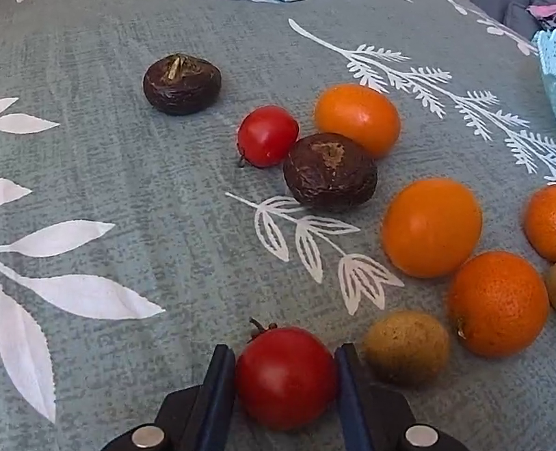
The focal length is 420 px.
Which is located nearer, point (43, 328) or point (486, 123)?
point (43, 328)

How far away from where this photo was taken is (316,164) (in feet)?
0.544

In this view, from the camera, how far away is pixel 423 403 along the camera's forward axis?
0.124 meters

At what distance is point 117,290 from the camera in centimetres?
13.8

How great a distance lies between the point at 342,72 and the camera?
0.854 feet

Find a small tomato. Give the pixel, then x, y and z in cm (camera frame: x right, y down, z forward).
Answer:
[266, 136], at (-0.5, -3.8, 17.6)

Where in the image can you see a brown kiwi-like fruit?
(405, 348)

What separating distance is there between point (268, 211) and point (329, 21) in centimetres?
21.9

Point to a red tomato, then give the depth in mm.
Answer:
[284, 376], 104 mm

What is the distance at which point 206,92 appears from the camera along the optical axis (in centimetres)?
20.4

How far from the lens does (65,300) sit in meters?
0.131

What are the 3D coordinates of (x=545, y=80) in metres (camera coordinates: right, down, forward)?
(0.186, -0.104, 0.240)

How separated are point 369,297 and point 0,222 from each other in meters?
0.152

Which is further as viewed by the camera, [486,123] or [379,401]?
[486,123]

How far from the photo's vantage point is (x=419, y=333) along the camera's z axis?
0.391ft

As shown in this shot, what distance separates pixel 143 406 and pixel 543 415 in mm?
140

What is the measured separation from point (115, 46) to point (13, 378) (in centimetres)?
21.8

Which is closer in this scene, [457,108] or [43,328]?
[43,328]

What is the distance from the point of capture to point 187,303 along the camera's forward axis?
0.140 meters

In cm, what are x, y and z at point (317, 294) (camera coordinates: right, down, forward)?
(1.4, 2.5, 15.0)
